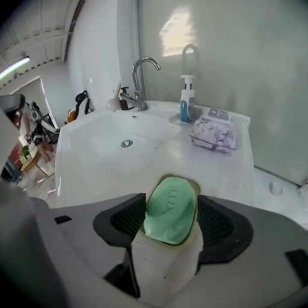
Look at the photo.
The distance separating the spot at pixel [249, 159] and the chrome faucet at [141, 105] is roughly 49.6 cm.
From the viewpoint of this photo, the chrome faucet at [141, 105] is 44.7 cm away.
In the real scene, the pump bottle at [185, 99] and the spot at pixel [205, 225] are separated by 33.2 cm, point to point.
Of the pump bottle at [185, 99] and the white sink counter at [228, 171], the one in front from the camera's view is the white sink counter.
